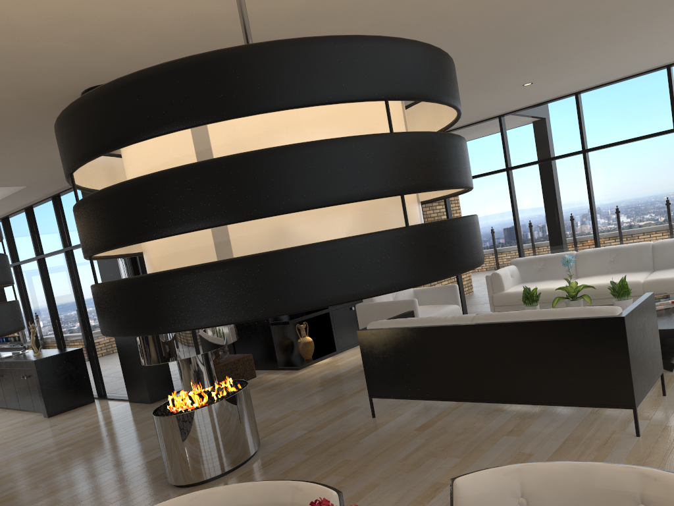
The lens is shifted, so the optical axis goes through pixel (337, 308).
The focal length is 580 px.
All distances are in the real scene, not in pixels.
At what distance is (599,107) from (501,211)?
1728 mm

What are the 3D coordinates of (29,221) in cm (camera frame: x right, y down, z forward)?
(-428, -121, 811)

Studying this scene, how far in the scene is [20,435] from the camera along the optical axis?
6523 mm

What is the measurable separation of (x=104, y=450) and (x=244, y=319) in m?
5.32

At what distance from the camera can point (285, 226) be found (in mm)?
638

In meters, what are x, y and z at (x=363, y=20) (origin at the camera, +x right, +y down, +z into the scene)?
(0.16, -1.71, 3.45)

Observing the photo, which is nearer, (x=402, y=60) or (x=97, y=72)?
(x=402, y=60)

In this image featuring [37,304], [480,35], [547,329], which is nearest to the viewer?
[547,329]

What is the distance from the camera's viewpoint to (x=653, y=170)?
6.71 m

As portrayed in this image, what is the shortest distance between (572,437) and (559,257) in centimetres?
404

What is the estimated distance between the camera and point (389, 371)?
4622 millimetres

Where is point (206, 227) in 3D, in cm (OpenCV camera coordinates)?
(-13, -8, 57)

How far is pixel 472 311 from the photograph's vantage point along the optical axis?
28.0 feet

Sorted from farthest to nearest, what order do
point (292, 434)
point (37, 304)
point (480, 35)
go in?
point (37, 304), point (292, 434), point (480, 35)

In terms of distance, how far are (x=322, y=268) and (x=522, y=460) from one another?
327 centimetres

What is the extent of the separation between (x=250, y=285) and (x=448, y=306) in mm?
6373

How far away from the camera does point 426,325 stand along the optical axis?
437cm

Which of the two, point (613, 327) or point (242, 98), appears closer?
point (242, 98)

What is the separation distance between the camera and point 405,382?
4.55 metres

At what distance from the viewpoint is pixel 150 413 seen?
6.46 m

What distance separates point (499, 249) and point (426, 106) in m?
7.51

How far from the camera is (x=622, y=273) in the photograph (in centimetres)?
673
